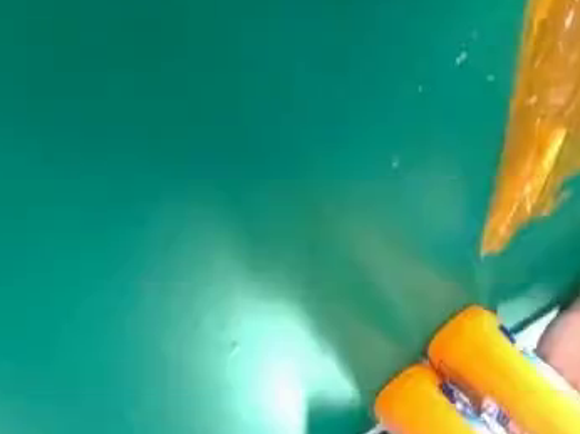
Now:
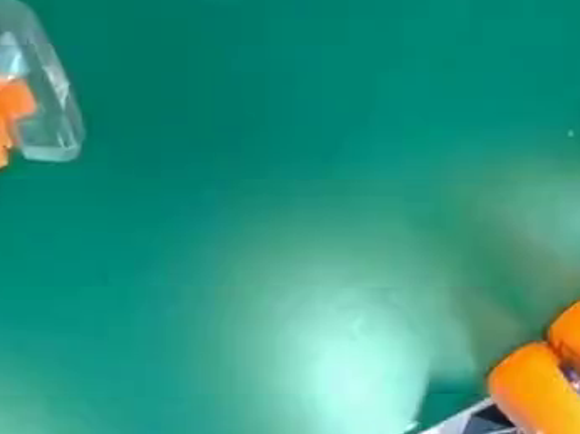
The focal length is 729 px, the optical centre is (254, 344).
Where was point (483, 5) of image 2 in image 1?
[257, 50]
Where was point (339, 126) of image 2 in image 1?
[123, 191]
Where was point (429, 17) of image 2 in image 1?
[197, 69]
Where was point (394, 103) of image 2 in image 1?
[182, 159]
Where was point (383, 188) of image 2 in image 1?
[195, 244]
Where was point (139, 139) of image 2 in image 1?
out of view
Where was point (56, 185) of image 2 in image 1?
out of view
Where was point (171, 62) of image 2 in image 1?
out of view
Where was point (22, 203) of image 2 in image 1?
out of view
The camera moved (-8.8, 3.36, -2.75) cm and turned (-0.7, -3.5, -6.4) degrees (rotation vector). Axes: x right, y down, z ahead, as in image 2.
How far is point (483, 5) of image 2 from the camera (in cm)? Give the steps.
Same point in image 1: (257, 50)
Lens distortion: small
Without the rotation = (257, 50) rotated by (0.7, 3.5, 6.4) degrees = (335, 43)
Shift in x = 335 − 483 = -148 px
Pixels from centre = 335 − 254 = 81 px
Depth = (focal length × move right − pixels from centre × move ahead) / shift = (729 × (-8.8) − 81 × (-2.75)) / (-148) = (-6415.2 − (-222.75)) / (-148) = -6192.45 / (-148) = 41.8 cm
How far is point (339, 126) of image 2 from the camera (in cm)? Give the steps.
Same point in image 1: (123, 191)
Lens distortion: small
Without the rotation = (123, 191) rotated by (0.7, 3.5, 6.4) degrees = (186, 172)
Shift in x = 186 − 339 = -153 px
Pixels from centre = 186 − 254 = -68 px
Depth = (focal length × move right − pixels from centre × move ahead) / shift = (729 × (-8.8) − (-68) × (-2.75)) / (-153) = (-6415.2 − 187) / (-153) = -6602.2 / (-153) = 43.2 cm
